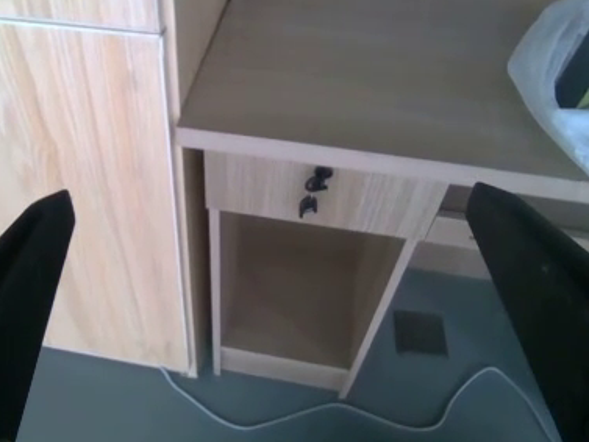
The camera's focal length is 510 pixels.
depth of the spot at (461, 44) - 745 mm
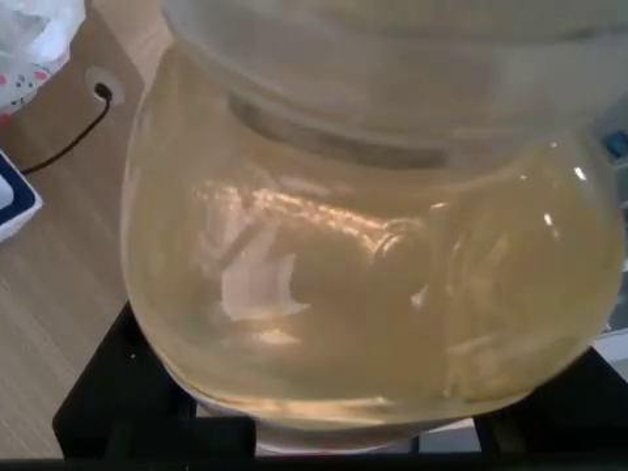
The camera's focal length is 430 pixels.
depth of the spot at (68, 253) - 400 mm
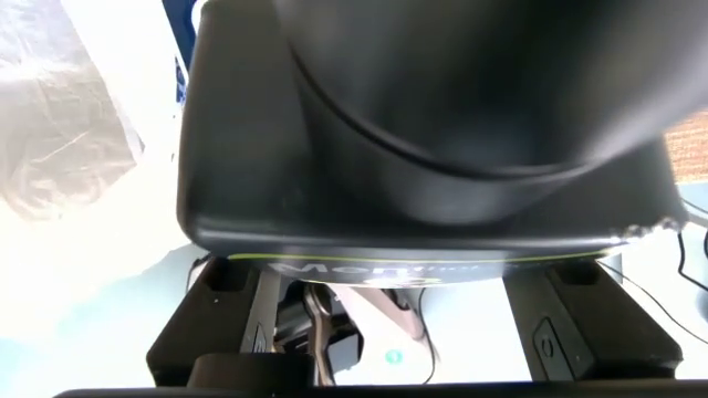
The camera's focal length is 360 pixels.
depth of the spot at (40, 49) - 237 mm
